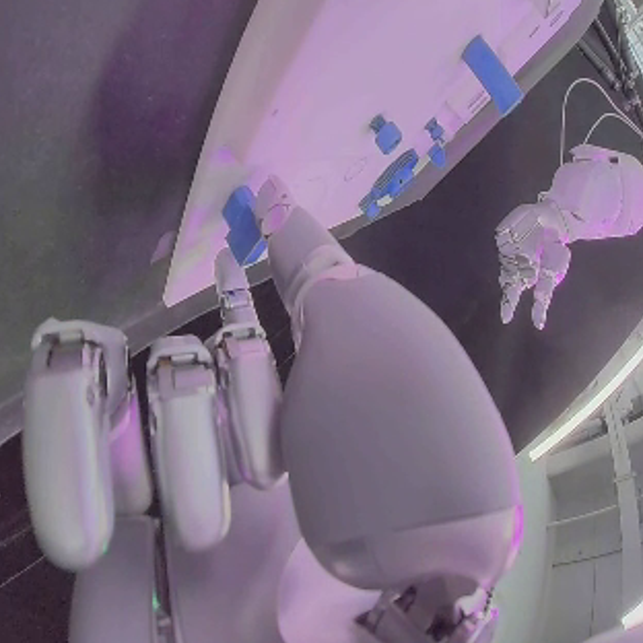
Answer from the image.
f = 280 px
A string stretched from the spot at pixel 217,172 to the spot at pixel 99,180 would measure 0.046 meters.
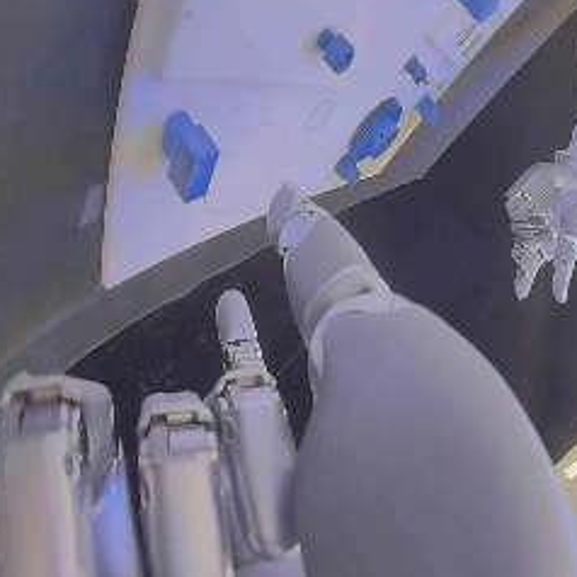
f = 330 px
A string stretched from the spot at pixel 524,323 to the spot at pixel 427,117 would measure 0.966 meters.
